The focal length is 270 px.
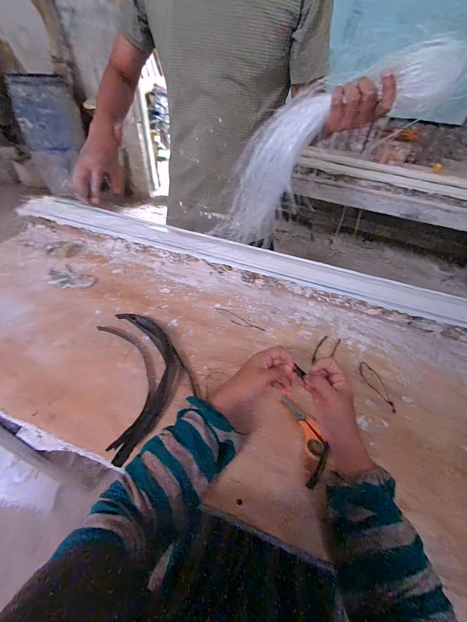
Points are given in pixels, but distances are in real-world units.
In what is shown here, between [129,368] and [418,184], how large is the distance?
142.1 cm

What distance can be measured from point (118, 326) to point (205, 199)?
431 millimetres

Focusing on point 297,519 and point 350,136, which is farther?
point 350,136

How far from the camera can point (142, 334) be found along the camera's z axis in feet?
1.88

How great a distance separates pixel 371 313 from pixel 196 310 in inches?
16.45

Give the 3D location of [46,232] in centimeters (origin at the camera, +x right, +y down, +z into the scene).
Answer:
(-56.9, -23.9, 82.4)

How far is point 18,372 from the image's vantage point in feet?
1.63

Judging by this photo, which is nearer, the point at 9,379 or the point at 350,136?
the point at 9,379

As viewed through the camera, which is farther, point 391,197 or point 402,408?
point 391,197

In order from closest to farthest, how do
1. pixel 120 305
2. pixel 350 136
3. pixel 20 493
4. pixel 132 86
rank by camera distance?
pixel 120 305 → pixel 132 86 → pixel 20 493 → pixel 350 136

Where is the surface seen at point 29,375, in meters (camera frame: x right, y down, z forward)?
(-0.375, 0.119, 0.497)

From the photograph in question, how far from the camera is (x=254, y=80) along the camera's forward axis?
0.62 m

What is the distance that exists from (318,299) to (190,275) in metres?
0.34

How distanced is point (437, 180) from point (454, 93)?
3.161 feet

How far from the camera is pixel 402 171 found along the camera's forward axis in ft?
4.20

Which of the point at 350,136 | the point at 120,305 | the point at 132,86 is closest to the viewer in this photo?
the point at 120,305

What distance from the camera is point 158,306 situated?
63.9 cm

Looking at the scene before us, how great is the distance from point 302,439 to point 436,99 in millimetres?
2344

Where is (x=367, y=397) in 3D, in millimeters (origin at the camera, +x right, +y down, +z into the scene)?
(251, 162, 506)

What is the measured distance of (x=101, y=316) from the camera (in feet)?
1.96

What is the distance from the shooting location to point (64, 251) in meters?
0.74

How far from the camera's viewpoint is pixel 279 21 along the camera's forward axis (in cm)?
54.8

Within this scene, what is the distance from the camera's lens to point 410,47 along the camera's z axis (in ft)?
5.66
